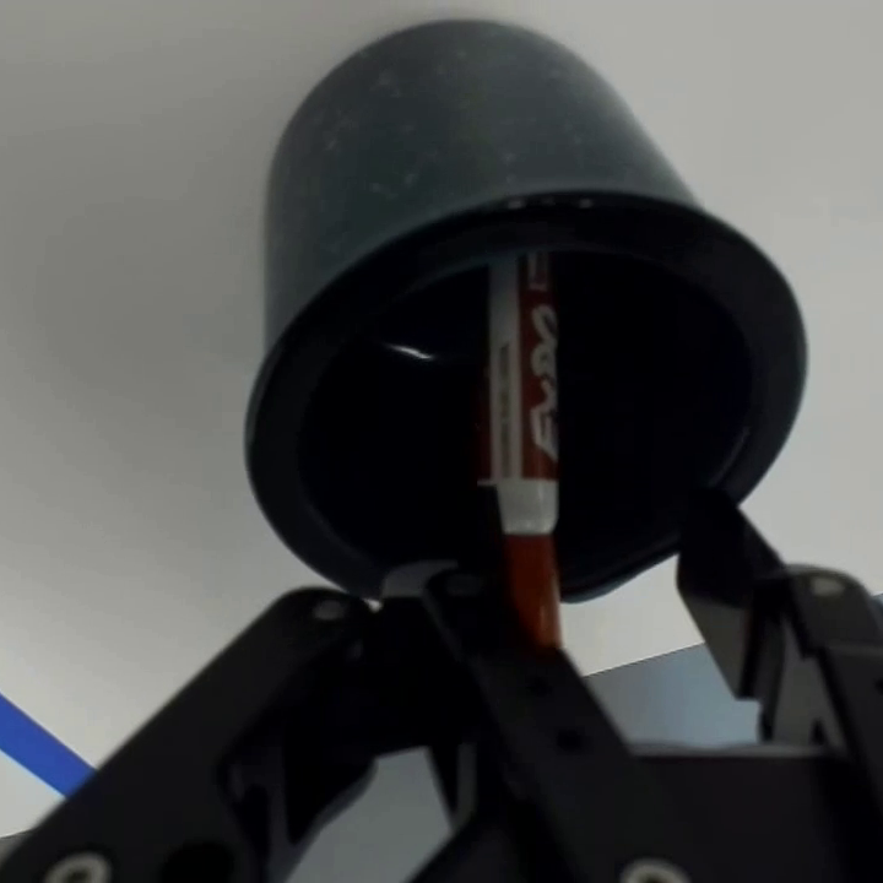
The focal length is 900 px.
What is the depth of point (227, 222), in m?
0.22
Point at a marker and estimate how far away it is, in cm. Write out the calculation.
Location: (523, 411)
Endpoints: (485, 451), (557, 451)
Size in the image = 557 - 485 = 72 px
True size ≈ 1.4 cm
Distance = focal length · true size / size in the image = 900 · 1.4 / 72 = 17.5 cm
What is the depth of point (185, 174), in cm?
21.1
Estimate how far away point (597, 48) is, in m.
0.20
